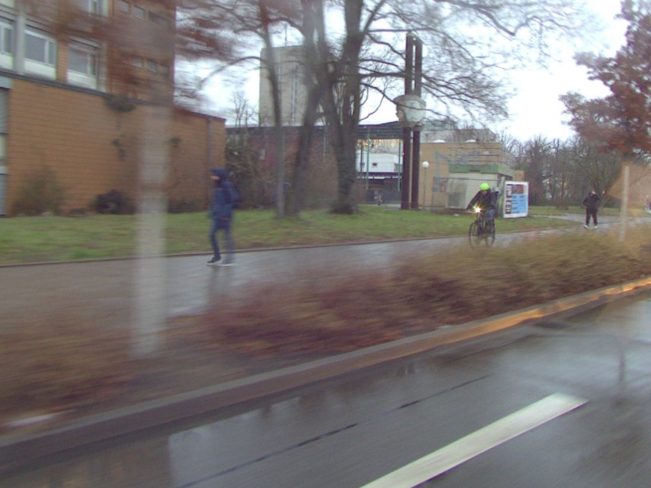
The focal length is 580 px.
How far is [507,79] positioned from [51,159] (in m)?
17.1

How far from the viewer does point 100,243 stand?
11.4 metres

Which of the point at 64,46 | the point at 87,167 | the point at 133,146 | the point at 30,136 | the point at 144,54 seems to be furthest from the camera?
the point at 133,146

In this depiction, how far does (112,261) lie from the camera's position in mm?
9963

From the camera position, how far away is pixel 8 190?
20.0 m

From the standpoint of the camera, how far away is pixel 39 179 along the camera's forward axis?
804 inches

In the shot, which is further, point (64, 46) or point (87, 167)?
point (87, 167)

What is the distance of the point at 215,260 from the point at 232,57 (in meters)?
6.12

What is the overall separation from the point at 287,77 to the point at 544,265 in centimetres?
831

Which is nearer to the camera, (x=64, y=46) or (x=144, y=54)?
(x=64, y=46)

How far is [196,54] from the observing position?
14.8ft

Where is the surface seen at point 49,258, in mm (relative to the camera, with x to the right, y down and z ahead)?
(-4785, 249, 9977)

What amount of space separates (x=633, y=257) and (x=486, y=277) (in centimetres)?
536

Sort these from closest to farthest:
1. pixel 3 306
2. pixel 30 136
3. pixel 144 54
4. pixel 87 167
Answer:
pixel 144 54
pixel 3 306
pixel 30 136
pixel 87 167

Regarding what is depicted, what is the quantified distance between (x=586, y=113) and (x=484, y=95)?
8172 millimetres

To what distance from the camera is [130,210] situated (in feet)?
77.3

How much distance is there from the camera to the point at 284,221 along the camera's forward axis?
694 inches

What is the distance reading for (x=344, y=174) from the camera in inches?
945

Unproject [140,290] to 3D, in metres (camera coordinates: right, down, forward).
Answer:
(-2.52, 0.60, 7.91)

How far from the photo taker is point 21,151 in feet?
66.4

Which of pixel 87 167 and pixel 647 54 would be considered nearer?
pixel 647 54

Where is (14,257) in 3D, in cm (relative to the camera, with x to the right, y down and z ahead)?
(-520, 22, 963)

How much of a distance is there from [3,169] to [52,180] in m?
1.67
